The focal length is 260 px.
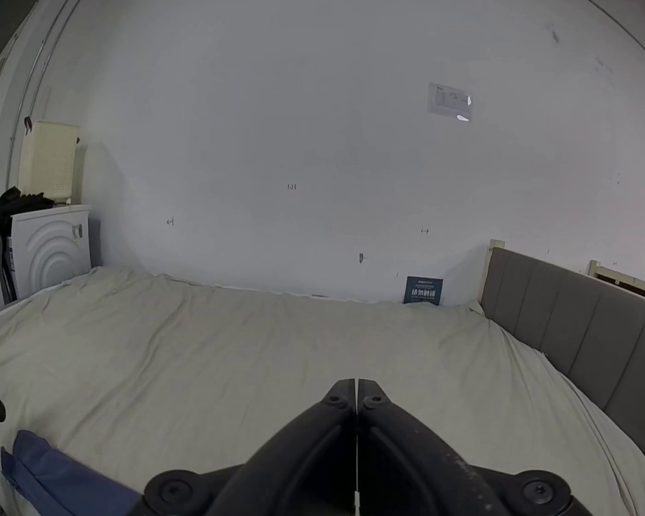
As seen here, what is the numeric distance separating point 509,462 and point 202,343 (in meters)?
0.739

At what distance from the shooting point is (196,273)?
4.101 ft

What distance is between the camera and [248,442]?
1.181ft

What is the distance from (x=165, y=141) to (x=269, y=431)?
1.388 meters

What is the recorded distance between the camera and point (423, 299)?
3.806 feet

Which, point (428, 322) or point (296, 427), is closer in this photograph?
point (296, 427)

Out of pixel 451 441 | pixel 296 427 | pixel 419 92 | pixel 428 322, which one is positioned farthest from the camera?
pixel 419 92

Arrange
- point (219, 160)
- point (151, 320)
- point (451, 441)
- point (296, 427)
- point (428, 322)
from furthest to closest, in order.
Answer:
point (219, 160) > point (428, 322) > point (151, 320) > point (451, 441) > point (296, 427)

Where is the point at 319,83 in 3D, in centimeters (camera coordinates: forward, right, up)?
(103.2, -3.9, 79.5)

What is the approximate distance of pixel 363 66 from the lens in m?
0.996

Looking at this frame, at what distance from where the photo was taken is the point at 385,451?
0.062 m

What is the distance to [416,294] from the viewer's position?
1.160 m

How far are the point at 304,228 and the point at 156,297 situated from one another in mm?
686

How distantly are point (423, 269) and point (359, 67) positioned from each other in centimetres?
99.6

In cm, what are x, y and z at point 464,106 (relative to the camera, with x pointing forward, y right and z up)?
(97.9, 64.0, 73.2)

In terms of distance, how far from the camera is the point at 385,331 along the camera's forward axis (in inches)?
31.56

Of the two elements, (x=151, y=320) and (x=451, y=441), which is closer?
(x=451, y=441)

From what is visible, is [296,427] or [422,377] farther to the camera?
[422,377]

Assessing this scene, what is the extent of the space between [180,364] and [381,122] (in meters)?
1.146

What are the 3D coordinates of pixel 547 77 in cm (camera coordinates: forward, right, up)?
(85.8, 121.4, 106.5)

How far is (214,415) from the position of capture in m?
0.406

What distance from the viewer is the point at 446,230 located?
3.598ft

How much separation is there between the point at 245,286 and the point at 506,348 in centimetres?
111.5
